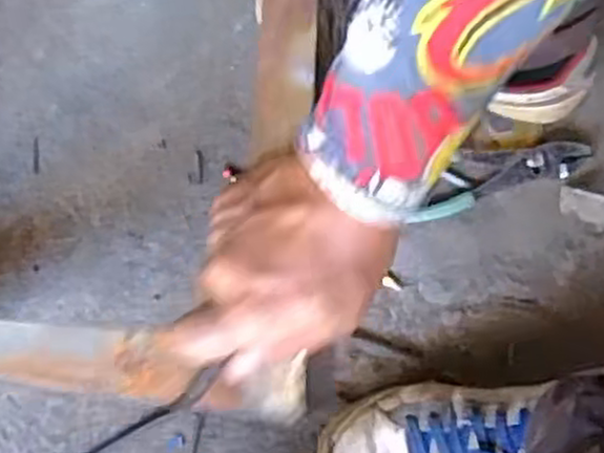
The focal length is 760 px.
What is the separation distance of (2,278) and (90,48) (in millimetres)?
224

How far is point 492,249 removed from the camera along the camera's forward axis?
682mm

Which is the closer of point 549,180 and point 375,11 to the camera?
point 375,11

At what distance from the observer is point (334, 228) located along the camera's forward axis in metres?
0.360

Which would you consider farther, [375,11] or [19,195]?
[19,195]

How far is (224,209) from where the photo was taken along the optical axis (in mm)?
382

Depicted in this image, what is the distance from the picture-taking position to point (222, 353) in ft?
1.222

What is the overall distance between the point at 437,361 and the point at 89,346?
1.028ft

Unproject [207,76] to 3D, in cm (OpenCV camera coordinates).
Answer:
(-8.7, -13.9, 69.1)

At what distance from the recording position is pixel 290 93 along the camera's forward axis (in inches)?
16.70

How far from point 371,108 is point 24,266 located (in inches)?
16.50

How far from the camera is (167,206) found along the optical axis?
0.663 metres

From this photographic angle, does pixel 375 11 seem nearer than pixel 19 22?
Yes

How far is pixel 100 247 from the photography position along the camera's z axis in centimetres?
64.7

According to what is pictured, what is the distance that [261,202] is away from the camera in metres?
0.371

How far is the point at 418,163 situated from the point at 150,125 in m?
0.393

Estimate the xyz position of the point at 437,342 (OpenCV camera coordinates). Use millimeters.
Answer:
(110, 94, 666)

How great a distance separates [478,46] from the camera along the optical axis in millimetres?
295

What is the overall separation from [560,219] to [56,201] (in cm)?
43.9

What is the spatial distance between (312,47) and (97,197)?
310 millimetres

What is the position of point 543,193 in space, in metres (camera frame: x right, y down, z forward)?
(0.206, -0.031, 0.694)
